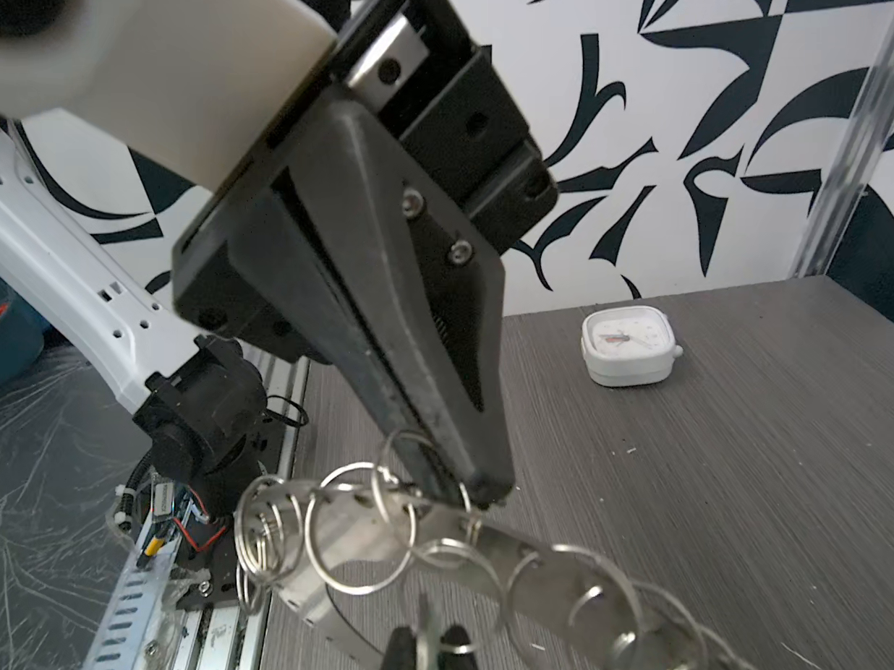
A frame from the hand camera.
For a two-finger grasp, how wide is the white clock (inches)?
Approximately 3.8 inches.
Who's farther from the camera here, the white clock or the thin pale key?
The white clock.
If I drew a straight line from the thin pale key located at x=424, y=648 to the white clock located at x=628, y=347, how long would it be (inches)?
Approximately 19.6 inches.
